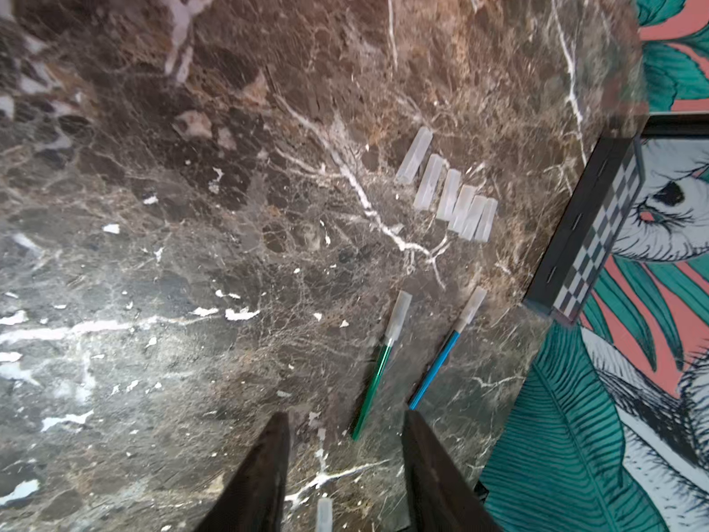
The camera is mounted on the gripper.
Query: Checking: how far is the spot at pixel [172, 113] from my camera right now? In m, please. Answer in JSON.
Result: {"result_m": 0.134}
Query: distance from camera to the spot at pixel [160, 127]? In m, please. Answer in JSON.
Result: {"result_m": 0.133}
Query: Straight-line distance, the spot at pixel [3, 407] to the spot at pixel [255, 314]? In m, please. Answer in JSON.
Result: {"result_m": 0.117}
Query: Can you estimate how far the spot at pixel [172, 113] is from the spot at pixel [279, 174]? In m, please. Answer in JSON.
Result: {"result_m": 0.058}
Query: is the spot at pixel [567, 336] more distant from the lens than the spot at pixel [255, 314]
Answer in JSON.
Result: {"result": true}
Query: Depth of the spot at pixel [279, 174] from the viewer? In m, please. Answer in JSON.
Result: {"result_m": 0.173}
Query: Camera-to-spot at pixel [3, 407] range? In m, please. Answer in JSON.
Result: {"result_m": 0.130}
